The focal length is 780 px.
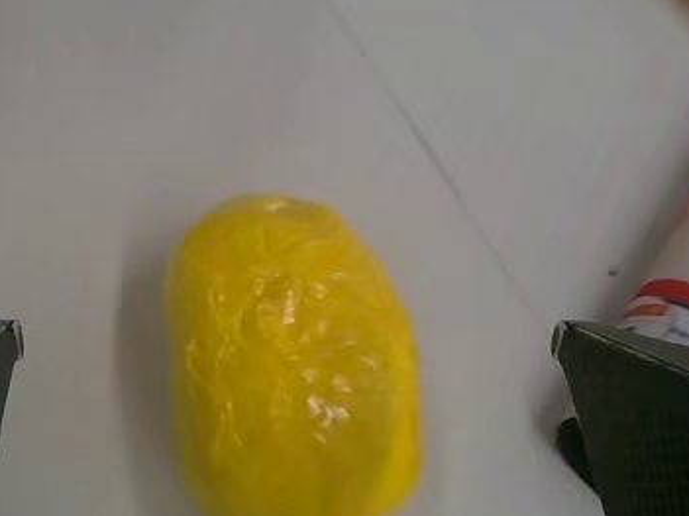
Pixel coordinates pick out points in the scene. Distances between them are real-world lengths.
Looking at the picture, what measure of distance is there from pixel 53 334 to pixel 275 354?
0.057 m

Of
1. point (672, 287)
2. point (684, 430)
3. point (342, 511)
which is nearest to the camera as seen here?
point (684, 430)

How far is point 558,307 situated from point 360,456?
0.402 ft

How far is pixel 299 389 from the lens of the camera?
14.0 cm

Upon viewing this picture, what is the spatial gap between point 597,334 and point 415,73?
0.614ft

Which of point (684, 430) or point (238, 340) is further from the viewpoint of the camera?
point (238, 340)

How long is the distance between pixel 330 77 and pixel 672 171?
142 mm

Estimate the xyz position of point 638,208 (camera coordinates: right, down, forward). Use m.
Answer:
(0.102, -0.017, 0.288)

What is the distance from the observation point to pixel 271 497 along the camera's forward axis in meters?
0.138

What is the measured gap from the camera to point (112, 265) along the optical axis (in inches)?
7.08

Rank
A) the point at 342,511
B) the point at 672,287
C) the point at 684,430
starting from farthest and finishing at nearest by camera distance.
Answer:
the point at 672,287
the point at 342,511
the point at 684,430

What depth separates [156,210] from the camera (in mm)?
193

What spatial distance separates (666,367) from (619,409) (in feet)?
0.036

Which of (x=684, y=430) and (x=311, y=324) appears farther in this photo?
(x=311, y=324)

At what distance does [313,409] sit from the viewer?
0.140m

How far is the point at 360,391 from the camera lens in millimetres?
143

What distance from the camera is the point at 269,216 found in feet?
0.512

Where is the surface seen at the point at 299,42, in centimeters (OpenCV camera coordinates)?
(-1.5, -7.0, 25.2)

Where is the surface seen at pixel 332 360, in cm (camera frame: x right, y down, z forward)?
(-0.2, 1.9, 14.4)

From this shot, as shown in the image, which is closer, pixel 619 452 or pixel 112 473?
pixel 619 452

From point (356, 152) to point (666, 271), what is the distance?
99mm

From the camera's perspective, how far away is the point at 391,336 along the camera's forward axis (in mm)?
153

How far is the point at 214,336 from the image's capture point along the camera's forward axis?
14.1 cm
